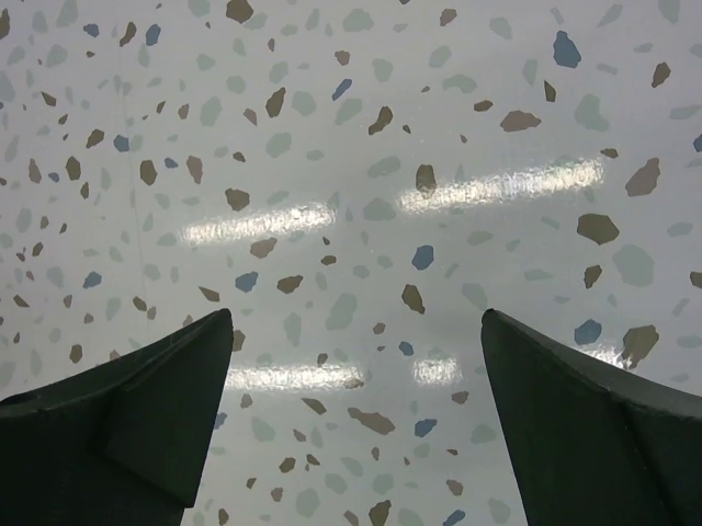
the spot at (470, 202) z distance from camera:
25.1 centimeters
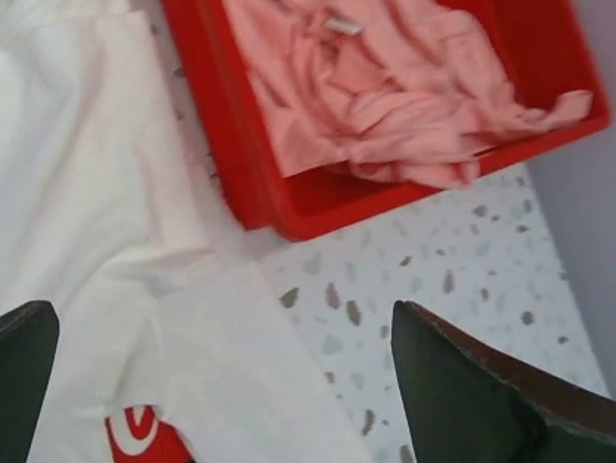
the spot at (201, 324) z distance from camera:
37.0 centimeters
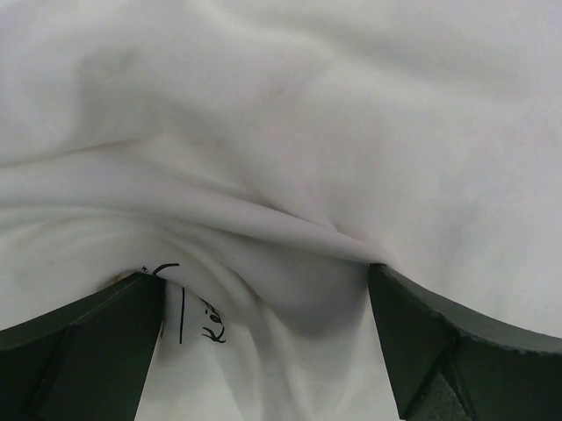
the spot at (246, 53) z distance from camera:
12.7 centimeters
